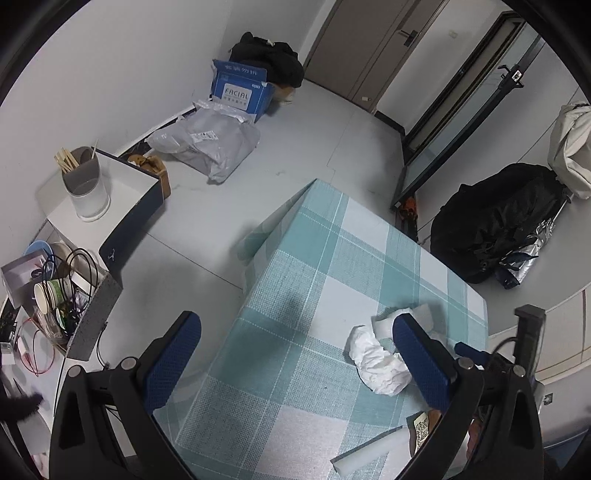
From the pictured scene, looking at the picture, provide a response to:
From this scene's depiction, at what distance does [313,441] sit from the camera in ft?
0.517

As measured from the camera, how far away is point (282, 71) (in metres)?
0.805

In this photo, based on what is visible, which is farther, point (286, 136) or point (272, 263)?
point (286, 136)

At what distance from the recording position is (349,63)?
1.616 m

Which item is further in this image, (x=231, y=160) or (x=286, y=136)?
(x=286, y=136)

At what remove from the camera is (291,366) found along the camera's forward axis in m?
0.189

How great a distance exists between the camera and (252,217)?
0.783m

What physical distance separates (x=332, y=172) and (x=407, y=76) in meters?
1.608

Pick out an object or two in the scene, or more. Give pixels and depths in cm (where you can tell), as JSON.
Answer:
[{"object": "crumpled white tissue", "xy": [377, 362], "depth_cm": 20.7}, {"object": "chopstick cup", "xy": [87, 181]}, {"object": "blue FACIAL carton", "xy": [240, 92], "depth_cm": 91.5}, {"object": "grey plastic mail bag", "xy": [207, 144], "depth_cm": 68.9}, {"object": "black backpack", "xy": [499, 218]}]

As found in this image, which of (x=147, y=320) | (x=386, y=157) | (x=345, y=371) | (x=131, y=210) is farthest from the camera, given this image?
(x=386, y=157)

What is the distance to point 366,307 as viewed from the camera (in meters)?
0.249

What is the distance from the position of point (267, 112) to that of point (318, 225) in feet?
4.113

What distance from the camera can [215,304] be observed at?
1.974 ft

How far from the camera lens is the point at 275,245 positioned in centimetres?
25.8

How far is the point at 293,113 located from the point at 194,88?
2.345ft

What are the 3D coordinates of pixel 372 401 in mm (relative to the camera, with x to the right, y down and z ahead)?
(81, 160, 195)

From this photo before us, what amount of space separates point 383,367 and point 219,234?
63.1 centimetres

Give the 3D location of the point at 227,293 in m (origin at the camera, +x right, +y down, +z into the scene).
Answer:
(-0.197, 0.120, 0.630)
